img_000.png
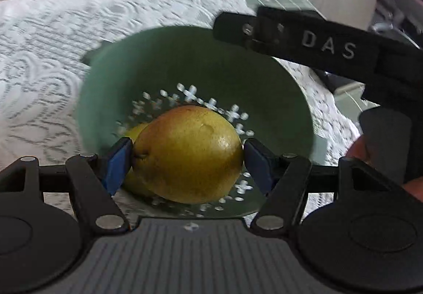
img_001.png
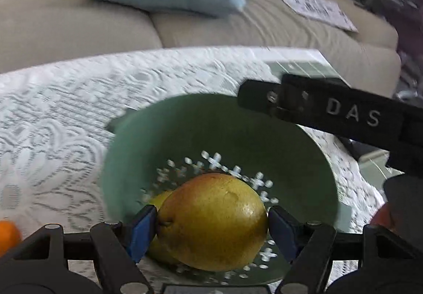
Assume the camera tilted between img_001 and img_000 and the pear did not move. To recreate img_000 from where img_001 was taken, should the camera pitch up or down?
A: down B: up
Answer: A
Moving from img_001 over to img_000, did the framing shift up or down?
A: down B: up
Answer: A
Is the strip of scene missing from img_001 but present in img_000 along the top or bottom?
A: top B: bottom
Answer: B
